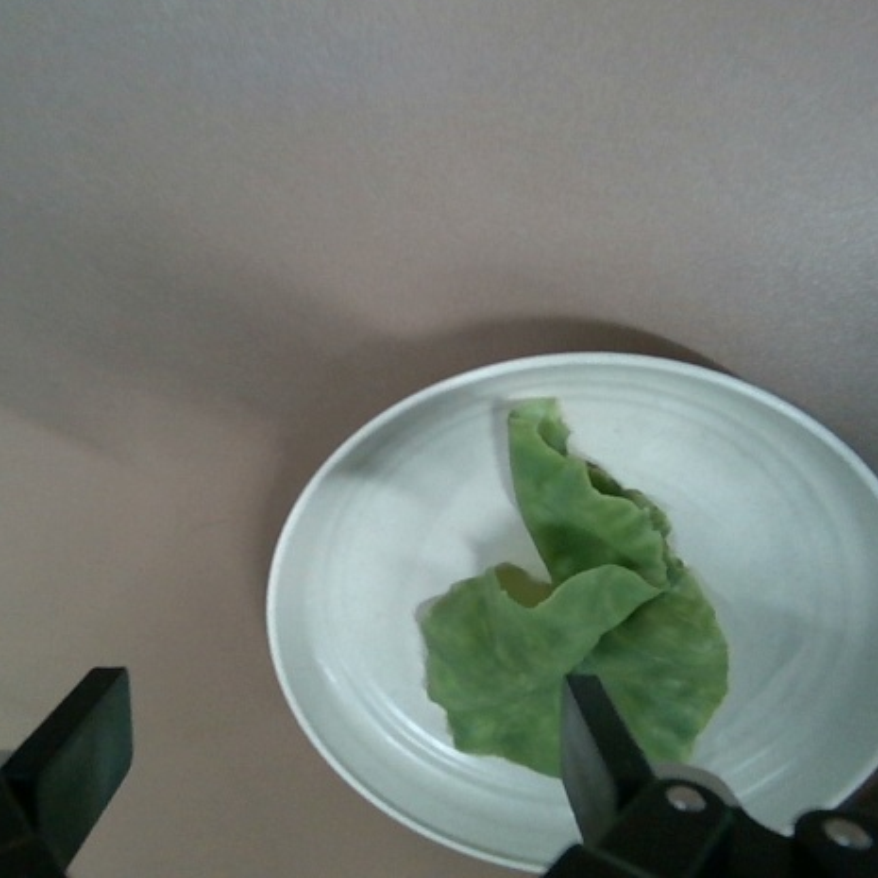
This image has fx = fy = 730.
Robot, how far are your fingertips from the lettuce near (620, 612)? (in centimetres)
9.6
